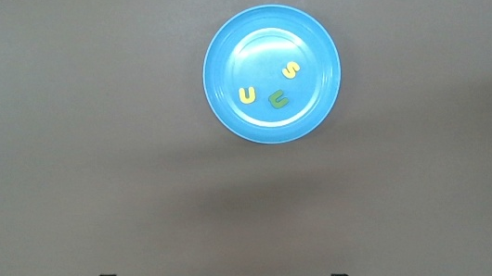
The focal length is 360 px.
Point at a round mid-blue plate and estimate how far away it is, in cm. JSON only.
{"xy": [273, 61], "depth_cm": 52.9}
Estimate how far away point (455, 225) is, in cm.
58.8
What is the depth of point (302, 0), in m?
0.516
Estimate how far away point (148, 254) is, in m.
0.604
